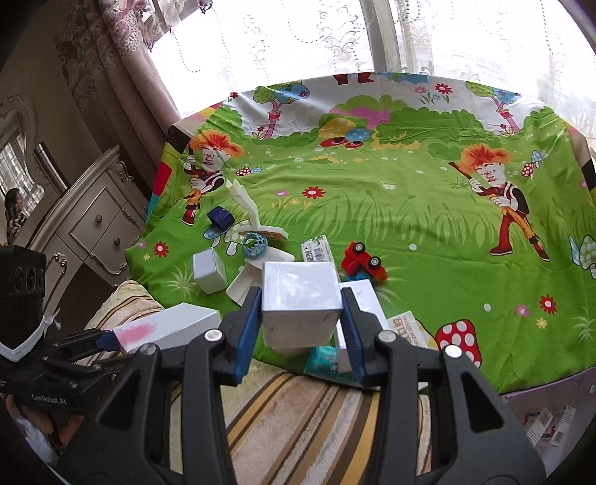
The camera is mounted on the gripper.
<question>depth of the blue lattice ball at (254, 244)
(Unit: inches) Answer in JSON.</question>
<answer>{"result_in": 11.0}</answer>
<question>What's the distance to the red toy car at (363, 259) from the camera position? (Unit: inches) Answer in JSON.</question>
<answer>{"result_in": 9.3}</answer>
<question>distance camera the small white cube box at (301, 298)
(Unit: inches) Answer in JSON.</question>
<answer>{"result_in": 4.3}</answer>
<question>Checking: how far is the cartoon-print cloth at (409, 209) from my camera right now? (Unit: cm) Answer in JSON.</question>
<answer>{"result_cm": 30.5}</answer>
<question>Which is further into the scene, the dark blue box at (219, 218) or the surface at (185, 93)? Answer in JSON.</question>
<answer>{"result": "surface at (185, 93)"}</answer>
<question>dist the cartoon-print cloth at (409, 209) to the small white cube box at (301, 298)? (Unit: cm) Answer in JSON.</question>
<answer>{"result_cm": 25.9}</answer>
